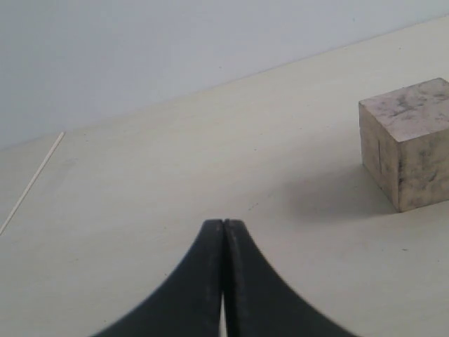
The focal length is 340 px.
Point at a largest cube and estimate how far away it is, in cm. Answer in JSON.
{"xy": [410, 140], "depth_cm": 26.5}
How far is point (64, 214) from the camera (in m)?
0.481
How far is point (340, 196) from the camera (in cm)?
34.6
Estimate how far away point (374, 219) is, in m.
0.312
